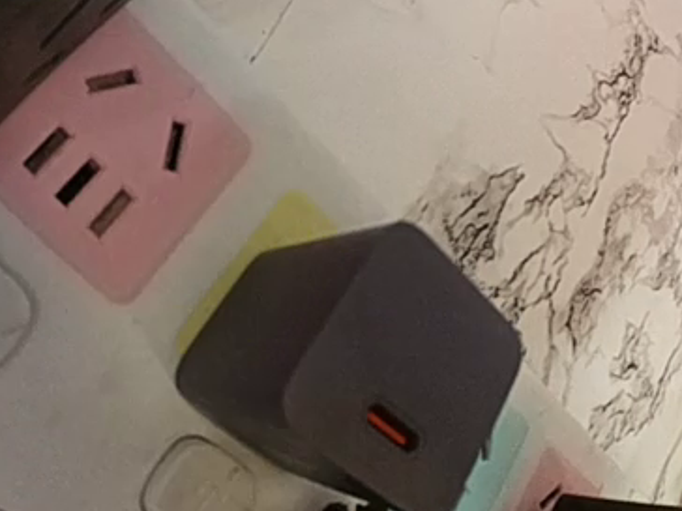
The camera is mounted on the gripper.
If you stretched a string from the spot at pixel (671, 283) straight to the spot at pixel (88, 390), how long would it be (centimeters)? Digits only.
23.3
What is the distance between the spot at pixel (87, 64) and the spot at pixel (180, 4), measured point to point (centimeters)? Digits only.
1.9
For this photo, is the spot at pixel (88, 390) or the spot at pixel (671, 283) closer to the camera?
spot at pixel (88, 390)
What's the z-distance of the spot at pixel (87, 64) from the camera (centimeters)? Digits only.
8.3
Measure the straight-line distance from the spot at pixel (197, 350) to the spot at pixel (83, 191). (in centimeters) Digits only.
2.7
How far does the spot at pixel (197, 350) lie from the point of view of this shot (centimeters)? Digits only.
8.6
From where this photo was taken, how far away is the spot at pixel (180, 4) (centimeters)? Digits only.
9.3
